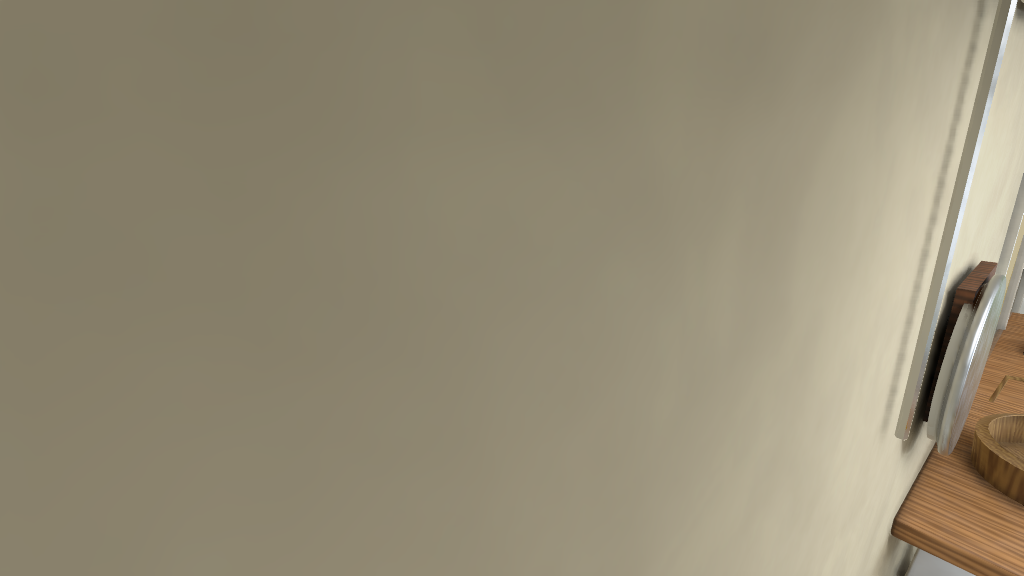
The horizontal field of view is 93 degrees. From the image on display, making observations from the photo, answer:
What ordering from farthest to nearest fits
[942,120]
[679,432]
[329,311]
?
[942,120], [679,432], [329,311]

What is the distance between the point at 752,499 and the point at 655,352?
345 mm

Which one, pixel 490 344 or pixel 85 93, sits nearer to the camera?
pixel 85 93

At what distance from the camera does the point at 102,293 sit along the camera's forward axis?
143 millimetres

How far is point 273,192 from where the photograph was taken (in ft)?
0.550

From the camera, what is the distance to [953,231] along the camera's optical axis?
887 millimetres

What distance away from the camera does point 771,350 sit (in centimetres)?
51.1

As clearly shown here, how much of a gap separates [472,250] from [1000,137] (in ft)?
5.481

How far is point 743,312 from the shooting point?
1.456 ft

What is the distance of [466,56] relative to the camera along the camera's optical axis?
0.205m

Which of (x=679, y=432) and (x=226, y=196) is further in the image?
(x=679, y=432)

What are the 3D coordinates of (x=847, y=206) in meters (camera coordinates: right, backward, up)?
(0.391, -0.572, 0.095)

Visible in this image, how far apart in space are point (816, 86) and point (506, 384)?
40.5 centimetres

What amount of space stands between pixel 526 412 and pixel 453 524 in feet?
0.228

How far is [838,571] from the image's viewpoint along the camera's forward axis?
1062mm

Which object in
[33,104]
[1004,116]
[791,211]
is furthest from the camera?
[1004,116]

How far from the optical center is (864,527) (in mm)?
1167

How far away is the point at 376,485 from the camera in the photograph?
221 millimetres

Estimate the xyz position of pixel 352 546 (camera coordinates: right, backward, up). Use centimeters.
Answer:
(-7.2, -22.0, -11.6)

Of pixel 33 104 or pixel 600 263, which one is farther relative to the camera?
pixel 600 263

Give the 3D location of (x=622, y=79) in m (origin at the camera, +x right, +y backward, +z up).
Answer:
(0.061, -0.271, 0.115)

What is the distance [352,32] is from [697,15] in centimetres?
22.9

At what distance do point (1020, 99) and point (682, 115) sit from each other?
169.8 centimetres
